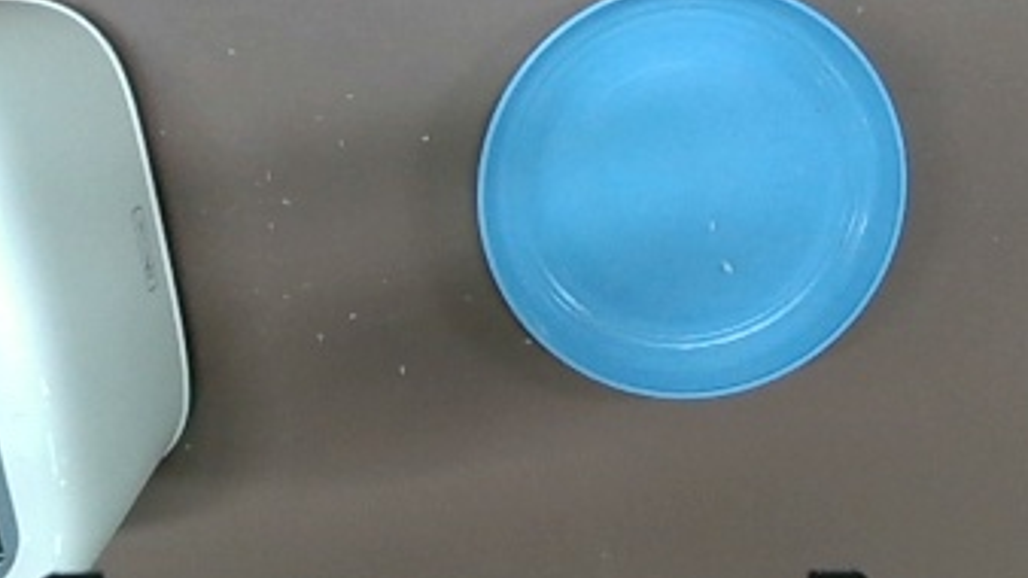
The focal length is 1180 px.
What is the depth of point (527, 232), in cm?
55.2
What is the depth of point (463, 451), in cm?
58.3
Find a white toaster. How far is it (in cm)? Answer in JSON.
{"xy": [44, 171], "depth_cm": 42.1}
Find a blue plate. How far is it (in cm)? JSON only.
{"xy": [694, 187], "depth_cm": 55.6}
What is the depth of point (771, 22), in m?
0.536
